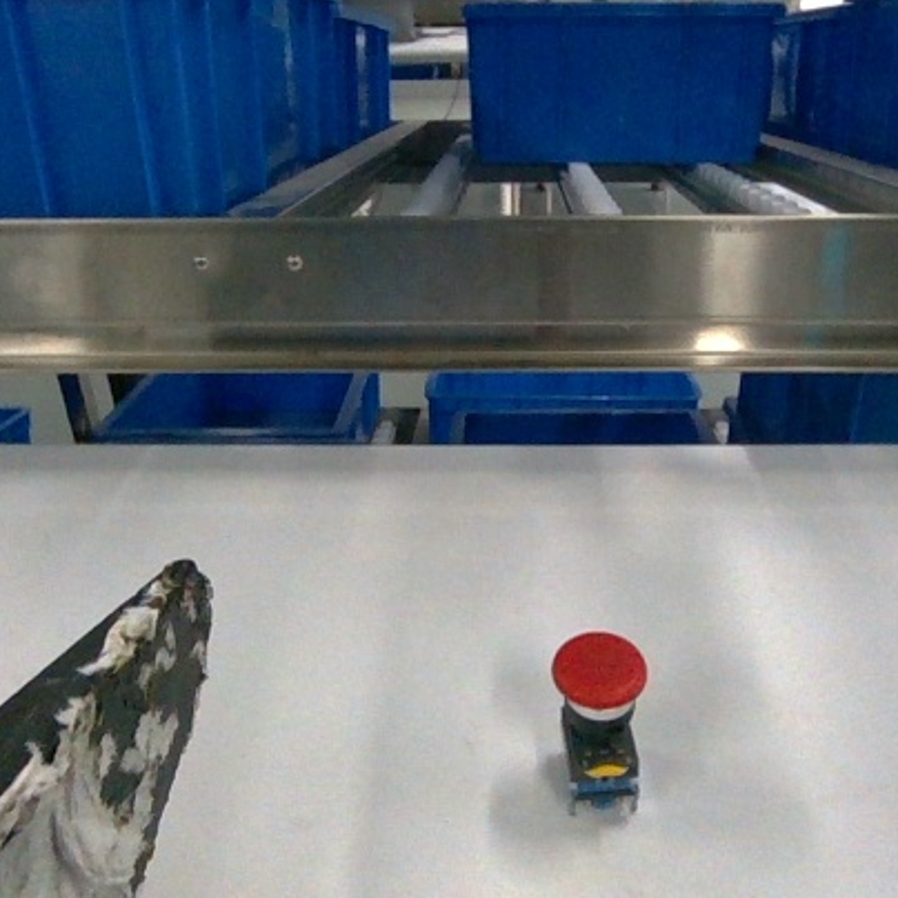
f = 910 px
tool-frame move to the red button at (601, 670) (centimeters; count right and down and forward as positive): [3, 21, 18]
